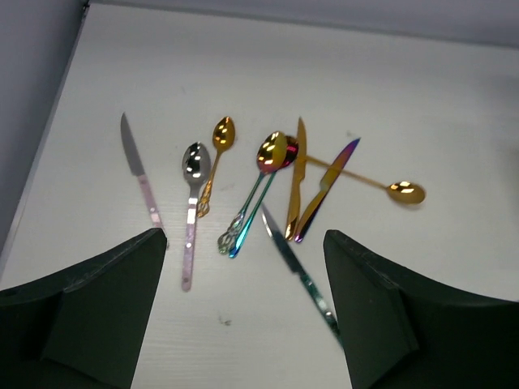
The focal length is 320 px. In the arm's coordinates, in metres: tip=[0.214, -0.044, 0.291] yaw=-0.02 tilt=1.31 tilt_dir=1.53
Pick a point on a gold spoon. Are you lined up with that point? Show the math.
Gold spoon: at (224, 133)
Where the gripper would land if lowered straight down: (229, 303)
Gap right in the image ≈ -0.019 m
Gap up in the image ≈ 0.247 m
Image right, in the arm's axes = (cos(yaw), sin(yaw)) = (cos(-0.02), sin(-0.02)) = (1.000, -0.020)
Image up, in the arm's axes = (-sin(yaw), cos(yaw)) = (0.020, 1.000)
Move = gap right × image right + gap up × image up = -0.019 × (1.000, -0.020) + 0.247 × (0.020, 1.000) = (-0.014, 0.247) m
Target = tip + move = (0.214, -0.044) + (-0.014, 0.247) = (0.200, 0.203) m
Distance to move = √((-0.014)² + 0.247²) = 0.247 m
Lined up (within 0.02 m)? 0.247 ≥ 0.02, so no
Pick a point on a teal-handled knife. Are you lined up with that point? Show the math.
Teal-handled knife: at (274, 232)
Where the gripper would land if lowered straight down: (229, 303)
Gap right in the image ≈ 0.060 m
Gap up in the image ≈ 0.096 m
Image right, in the arm's axes = (cos(yaw), sin(yaw)) = (cos(-0.02), sin(-0.02)) = (1.000, -0.020)
Image up, in the arm's axes = (-sin(yaw), cos(yaw)) = (0.020, 1.000)
Move = gap right × image right + gap up × image up = 0.060 × (1.000, -0.020) + 0.096 × (0.020, 1.000) = (0.062, 0.095) m
Target = tip + move = (0.214, -0.044) + (0.062, 0.095) = (0.276, 0.051) m
Distance to move = √(0.062² + 0.095²) = 0.113 m
Lined up (within 0.02 m)? 0.113 ≥ 0.02, so no
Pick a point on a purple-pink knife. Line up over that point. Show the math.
Purple-pink knife: at (128, 143)
Where the gripper would land if lowered straight down: (229, 303)
Gap right in the image ≈ -0.164 m
Gap up in the image ≈ 0.229 m
Image right, in the arm's axes = (cos(yaw), sin(yaw)) = (cos(-0.02), sin(-0.02)) = (1.000, -0.020)
Image up, in the arm's axes = (-sin(yaw), cos(yaw)) = (0.020, 1.000)
Move = gap right × image right + gap up × image up = -0.164 × (1.000, -0.020) + 0.229 × (0.020, 1.000) = (-0.159, 0.232) m
Target = tip + move = (0.214, -0.044) + (-0.159, 0.232) = (0.055, 0.188) m
Distance to move = √((-0.159)² + 0.232²) = 0.281 m
Lined up already (within 0.02 m)? 0.281 ≥ 0.02, so no
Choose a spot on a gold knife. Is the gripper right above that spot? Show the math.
Gold knife: at (300, 165)
Where the gripper would land if lowered straight down: (229, 303)
Gap right in the image ≈ 0.102 m
Gap up in the image ≈ 0.207 m
Image right, in the arm's axes = (cos(yaw), sin(yaw)) = (cos(-0.02), sin(-0.02)) = (1.000, -0.020)
Image up, in the arm's axes = (-sin(yaw), cos(yaw)) = (0.020, 1.000)
Move = gap right × image right + gap up × image up = 0.102 × (1.000, -0.020) + 0.207 × (0.020, 1.000) = (0.106, 0.205) m
Target = tip + move = (0.214, -0.044) + (0.106, 0.205) = (0.320, 0.161) m
Distance to move = √(0.106² + 0.205²) = 0.231 m
Lined up (within 0.02 m)? 0.231 ≥ 0.02, so no
